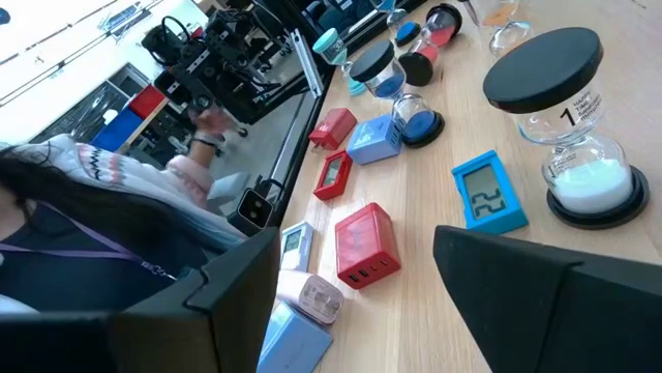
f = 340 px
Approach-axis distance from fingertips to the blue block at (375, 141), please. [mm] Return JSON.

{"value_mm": 250}

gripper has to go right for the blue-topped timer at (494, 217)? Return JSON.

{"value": true}

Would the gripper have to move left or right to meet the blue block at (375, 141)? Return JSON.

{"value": "right"}

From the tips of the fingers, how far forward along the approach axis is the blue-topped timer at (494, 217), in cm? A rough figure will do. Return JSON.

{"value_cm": 10}

